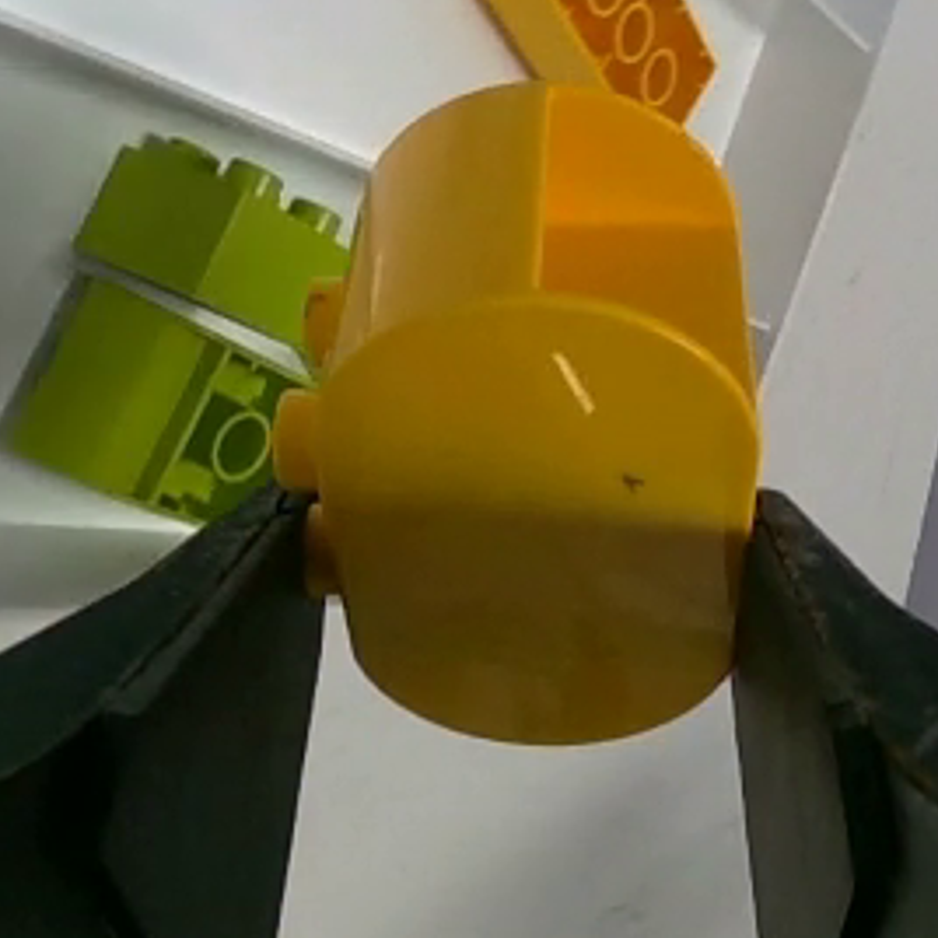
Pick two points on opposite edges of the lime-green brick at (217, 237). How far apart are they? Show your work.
Real size ≈ 2.4 cm
Edge pixels: (191, 299), (251, 161)
Size in the image = √((251 − 191)² + (299 − 161)²) = 150 px
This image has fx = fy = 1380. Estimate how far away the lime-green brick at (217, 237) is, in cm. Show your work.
Distance = focal length × real size ÷ size in the image = 1380 × 2.4 ÷ 150 = 22.1 cm
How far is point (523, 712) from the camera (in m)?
0.138
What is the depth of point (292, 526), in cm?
12.9
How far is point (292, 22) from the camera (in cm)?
25.0
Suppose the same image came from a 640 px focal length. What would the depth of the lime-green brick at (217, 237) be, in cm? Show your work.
Distance = focal length × real size ÷ size in the image = 640 × 2.4 ÷ 150 = 10.2 cm
